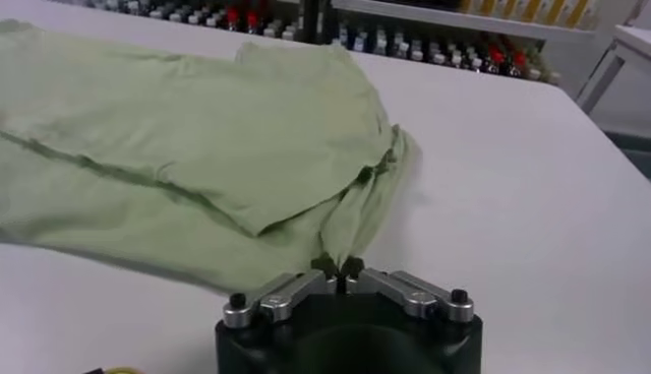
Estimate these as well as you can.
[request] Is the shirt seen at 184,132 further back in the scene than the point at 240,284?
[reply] Yep.
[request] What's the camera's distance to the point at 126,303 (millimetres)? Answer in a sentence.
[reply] Looking through the camera, the point at 126,303 is about 199 mm away.
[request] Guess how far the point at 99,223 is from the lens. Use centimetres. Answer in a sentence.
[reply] The point at 99,223 sits 23.7 cm from the camera.
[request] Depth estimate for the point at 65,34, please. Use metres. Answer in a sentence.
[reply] Along the camera's viewing axis, the point at 65,34 is 0.443 m out.
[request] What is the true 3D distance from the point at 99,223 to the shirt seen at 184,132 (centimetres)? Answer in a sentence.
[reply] In the real scene, the point at 99,223 and the shirt seen at 184,132 are separated by 11.6 cm, point to point.
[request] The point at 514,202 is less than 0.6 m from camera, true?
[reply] Yep.
